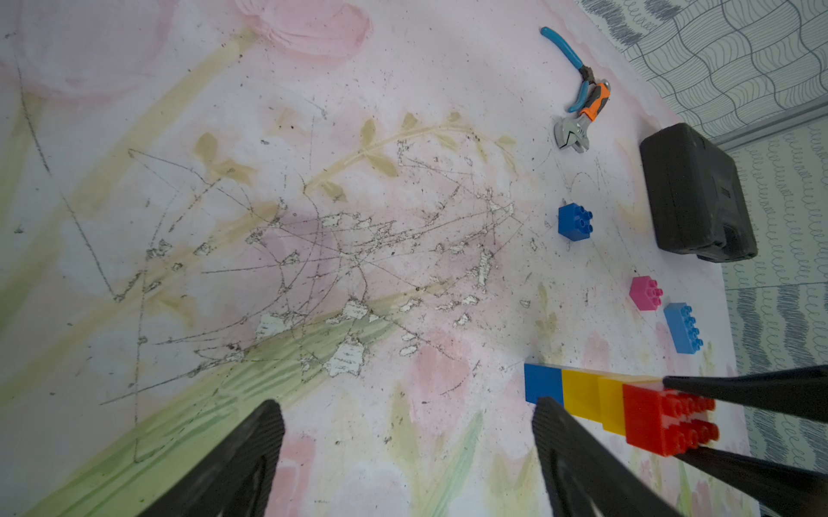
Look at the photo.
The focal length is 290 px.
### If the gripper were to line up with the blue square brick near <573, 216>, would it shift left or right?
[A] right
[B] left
[A] right

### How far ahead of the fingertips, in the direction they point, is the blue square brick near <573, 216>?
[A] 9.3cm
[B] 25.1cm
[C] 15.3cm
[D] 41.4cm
[B] 25.1cm

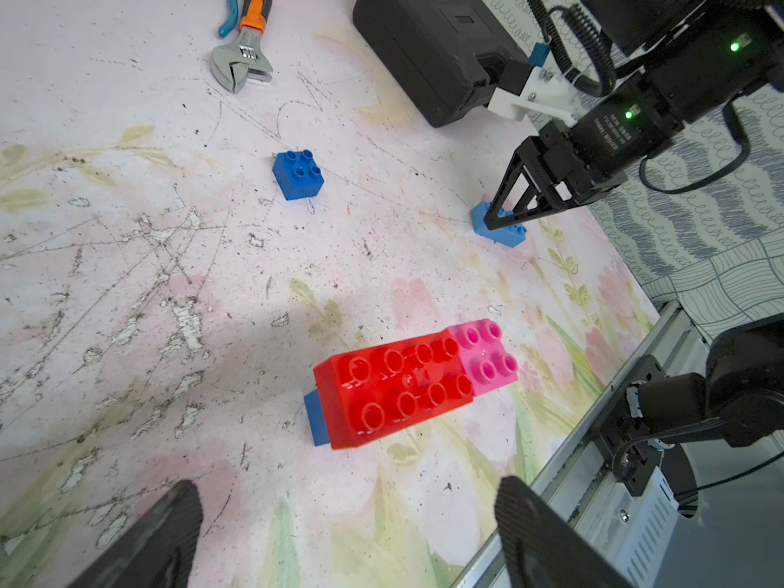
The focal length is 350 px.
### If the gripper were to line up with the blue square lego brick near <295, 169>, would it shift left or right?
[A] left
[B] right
[A] left

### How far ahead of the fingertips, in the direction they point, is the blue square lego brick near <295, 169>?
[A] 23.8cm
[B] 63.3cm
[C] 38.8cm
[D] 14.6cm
[A] 23.8cm

